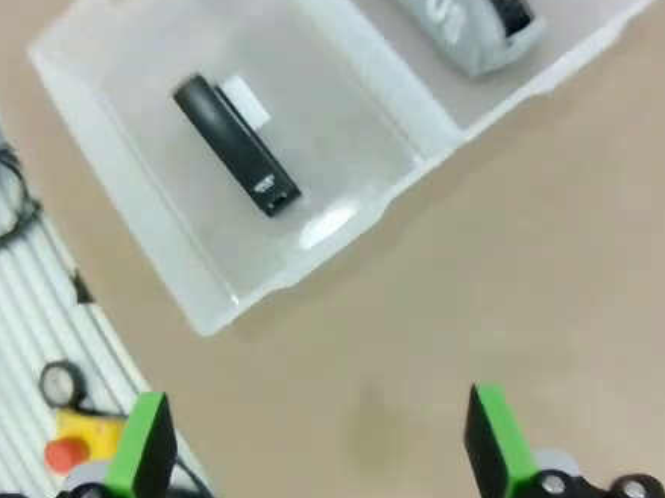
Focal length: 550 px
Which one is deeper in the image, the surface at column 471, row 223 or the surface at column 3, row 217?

the surface at column 3, row 217

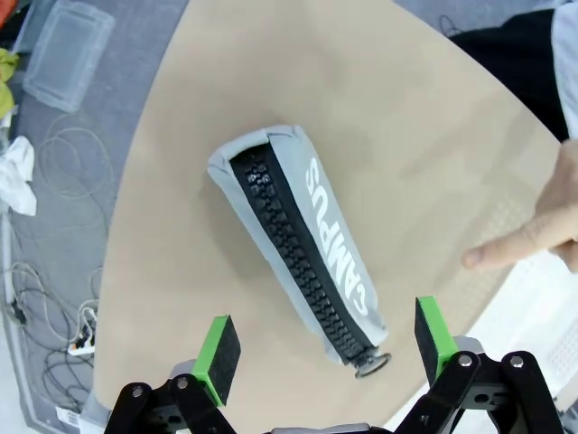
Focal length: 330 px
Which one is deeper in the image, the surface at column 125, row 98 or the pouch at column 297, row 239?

the surface at column 125, row 98

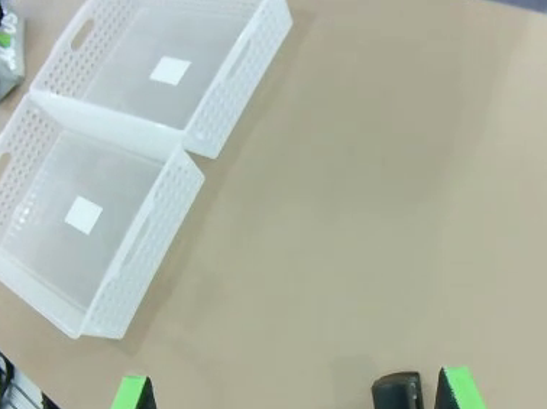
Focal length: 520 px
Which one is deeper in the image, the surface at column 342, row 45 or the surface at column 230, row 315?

the surface at column 342, row 45

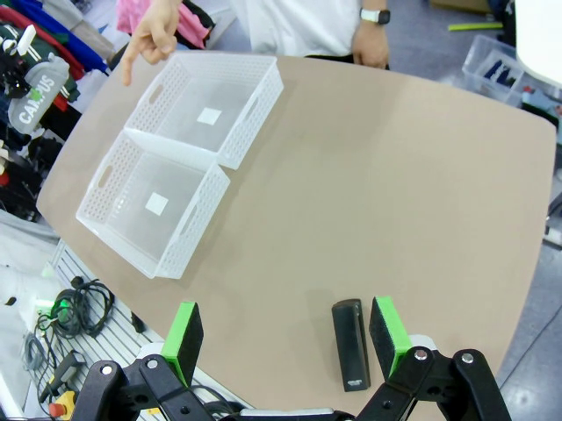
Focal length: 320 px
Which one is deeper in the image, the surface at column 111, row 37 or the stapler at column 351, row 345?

the surface at column 111, row 37

